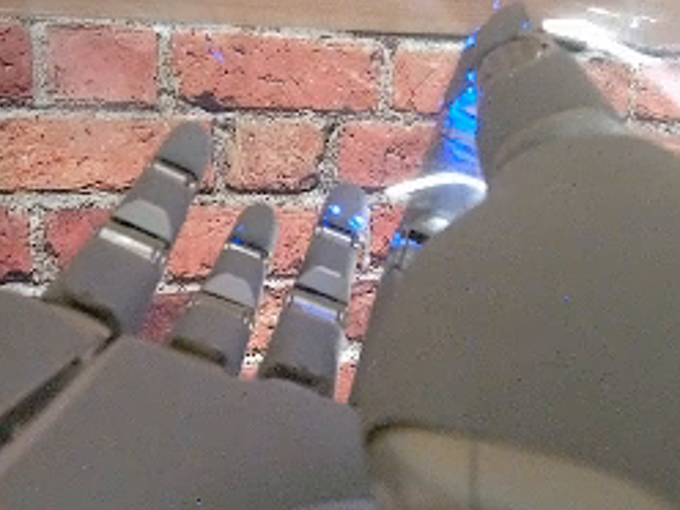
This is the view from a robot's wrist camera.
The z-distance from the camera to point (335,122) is 56.1 centimeters.
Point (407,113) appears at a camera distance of 57.9 centimeters.
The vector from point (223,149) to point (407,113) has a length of 17.7 centimeters.
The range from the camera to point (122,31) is 50.5 centimeters.
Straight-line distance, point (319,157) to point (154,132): 14.6 centimeters.
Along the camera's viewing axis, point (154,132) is 52.0 centimeters out.
